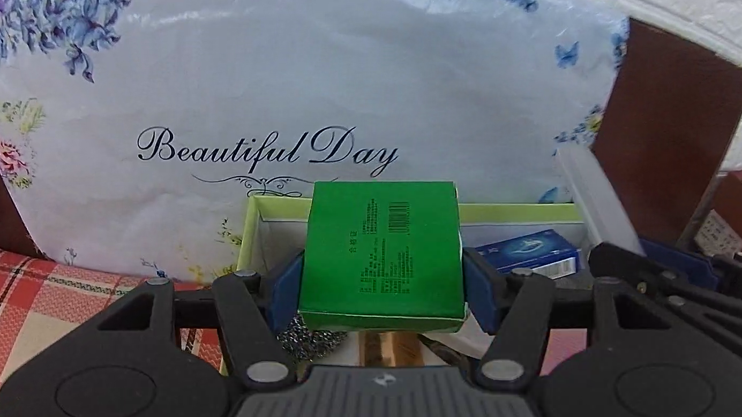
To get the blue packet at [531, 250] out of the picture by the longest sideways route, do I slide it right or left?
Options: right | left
left
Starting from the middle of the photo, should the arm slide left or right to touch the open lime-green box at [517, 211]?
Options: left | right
right
